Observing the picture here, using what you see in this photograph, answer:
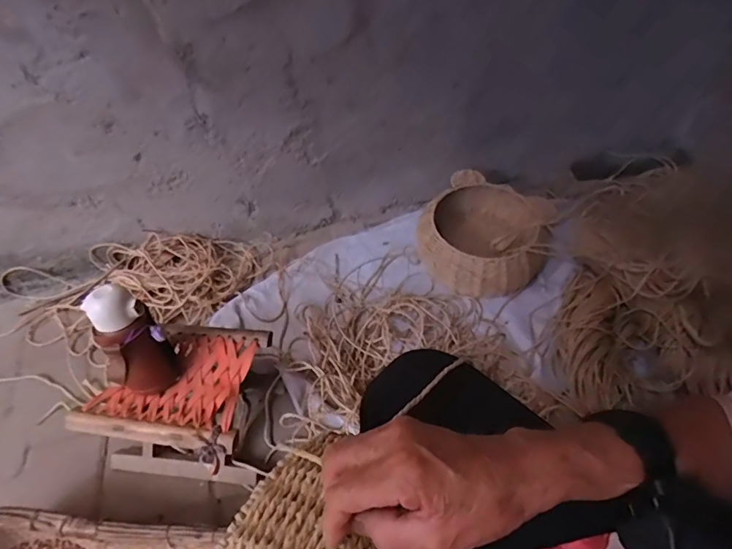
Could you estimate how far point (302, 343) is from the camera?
103.6 cm

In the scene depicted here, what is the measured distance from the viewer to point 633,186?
1.39m

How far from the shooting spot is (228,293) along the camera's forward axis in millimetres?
1140

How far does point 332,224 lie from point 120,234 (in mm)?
550

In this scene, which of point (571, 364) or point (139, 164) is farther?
point (139, 164)

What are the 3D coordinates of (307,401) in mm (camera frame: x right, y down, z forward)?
(-116, 253, 907)

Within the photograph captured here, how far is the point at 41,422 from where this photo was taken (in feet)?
3.11

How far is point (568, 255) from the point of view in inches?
43.75

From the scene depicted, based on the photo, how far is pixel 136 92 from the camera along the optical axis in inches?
34.81

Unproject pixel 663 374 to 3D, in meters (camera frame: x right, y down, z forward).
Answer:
(0.611, 0.206, 0.933)

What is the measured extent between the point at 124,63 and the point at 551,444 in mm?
938

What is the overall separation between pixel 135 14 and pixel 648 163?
143.3 cm

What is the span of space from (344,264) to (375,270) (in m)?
0.11

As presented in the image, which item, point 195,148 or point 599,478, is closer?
point 599,478

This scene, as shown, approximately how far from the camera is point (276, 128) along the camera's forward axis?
1.05 meters

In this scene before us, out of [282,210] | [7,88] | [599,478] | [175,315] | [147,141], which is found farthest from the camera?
[282,210]

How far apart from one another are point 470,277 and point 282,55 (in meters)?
0.64

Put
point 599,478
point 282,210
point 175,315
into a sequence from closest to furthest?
point 599,478 < point 175,315 < point 282,210

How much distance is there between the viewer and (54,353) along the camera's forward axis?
41.35 inches

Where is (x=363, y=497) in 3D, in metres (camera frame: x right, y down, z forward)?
(-0.001, 0.124, 0.252)

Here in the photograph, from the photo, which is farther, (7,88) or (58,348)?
(58,348)

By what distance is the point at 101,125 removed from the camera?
3.000 feet

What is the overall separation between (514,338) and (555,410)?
0.22 m
